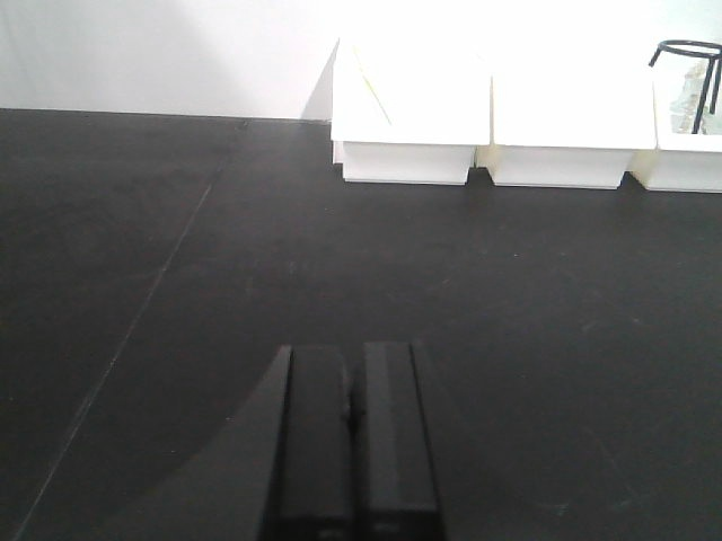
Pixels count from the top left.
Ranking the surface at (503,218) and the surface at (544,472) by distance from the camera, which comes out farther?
The surface at (503,218).
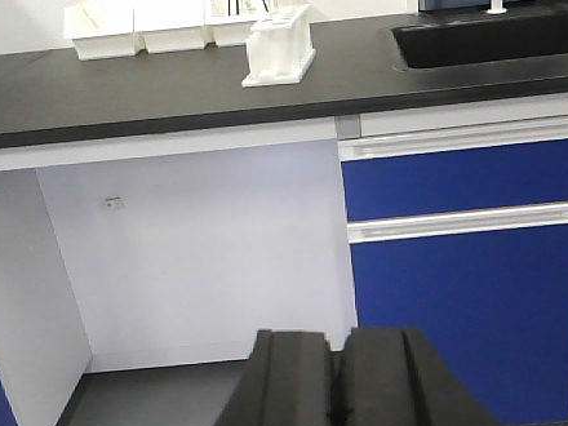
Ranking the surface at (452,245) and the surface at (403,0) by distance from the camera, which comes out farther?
The surface at (403,0).
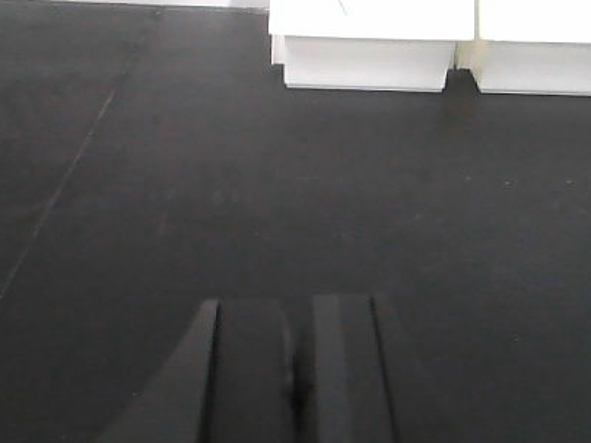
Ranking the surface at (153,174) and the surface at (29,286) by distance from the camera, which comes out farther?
The surface at (153,174).
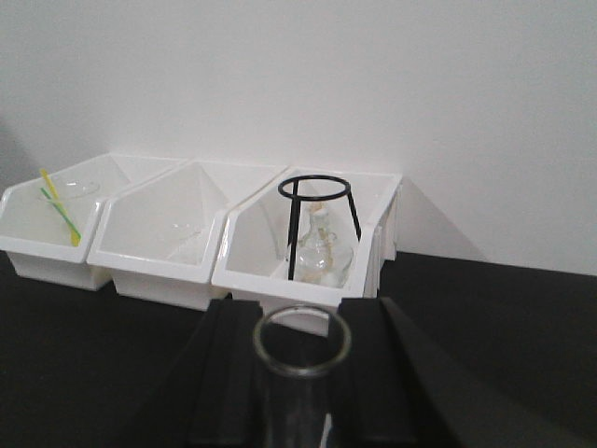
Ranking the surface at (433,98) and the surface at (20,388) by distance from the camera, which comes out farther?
The surface at (433,98).
